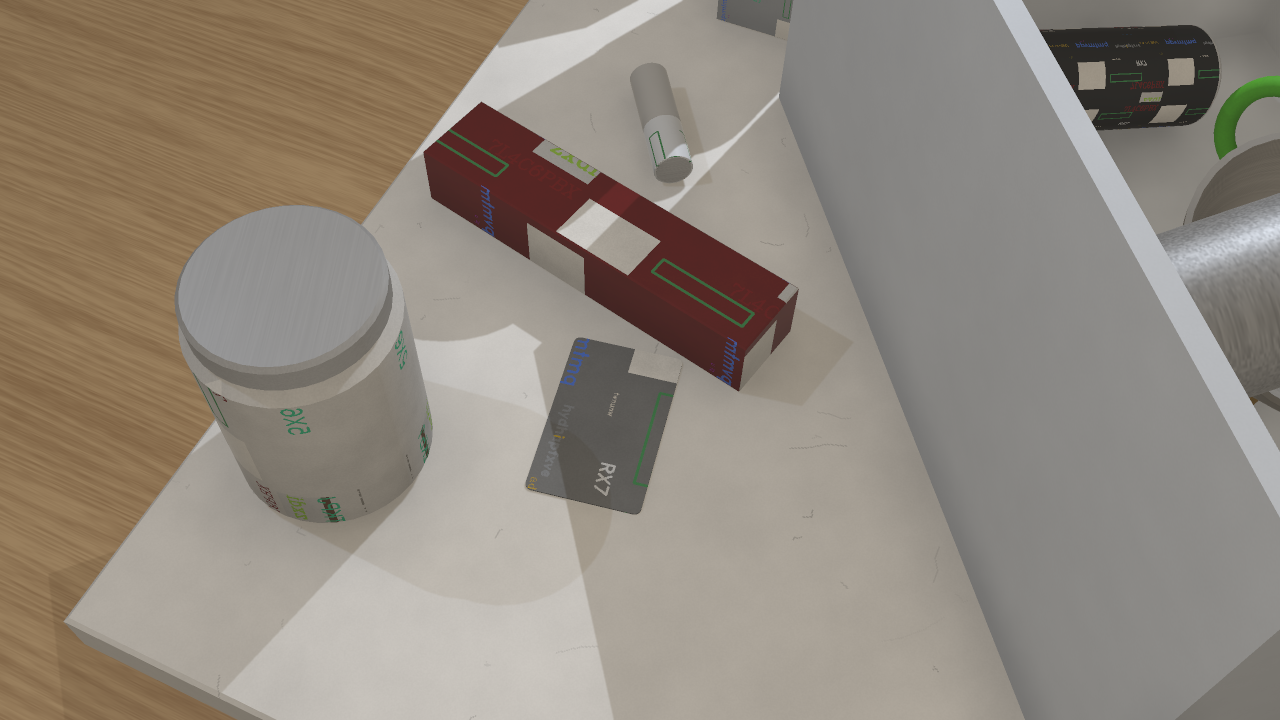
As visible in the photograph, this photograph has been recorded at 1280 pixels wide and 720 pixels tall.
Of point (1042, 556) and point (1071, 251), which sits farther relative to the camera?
point (1042, 556)

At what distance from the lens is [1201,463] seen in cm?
36.3

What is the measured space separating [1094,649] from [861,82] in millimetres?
269

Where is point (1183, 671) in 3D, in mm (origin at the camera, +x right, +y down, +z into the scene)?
(167, 96, 394)

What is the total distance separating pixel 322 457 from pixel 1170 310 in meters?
0.321

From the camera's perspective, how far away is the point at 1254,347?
0.466 meters

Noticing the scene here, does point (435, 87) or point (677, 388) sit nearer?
point (677, 388)

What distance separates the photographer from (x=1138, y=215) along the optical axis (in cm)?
38.7

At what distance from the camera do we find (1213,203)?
1.888 feet

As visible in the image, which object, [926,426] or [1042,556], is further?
[926,426]

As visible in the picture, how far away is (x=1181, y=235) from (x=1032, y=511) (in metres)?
0.119

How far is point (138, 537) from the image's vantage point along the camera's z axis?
22.14 inches

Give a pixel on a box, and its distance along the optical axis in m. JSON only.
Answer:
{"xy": [612, 244], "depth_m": 0.611}

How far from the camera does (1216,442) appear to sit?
0.354m

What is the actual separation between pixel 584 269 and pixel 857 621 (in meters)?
0.210

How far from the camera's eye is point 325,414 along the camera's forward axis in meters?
0.491

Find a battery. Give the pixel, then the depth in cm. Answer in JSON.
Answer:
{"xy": [661, 123], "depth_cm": 67.6}

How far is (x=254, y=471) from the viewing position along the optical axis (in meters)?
0.536

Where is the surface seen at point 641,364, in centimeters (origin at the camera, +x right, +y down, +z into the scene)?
(0.1, 0.2, 61.6)
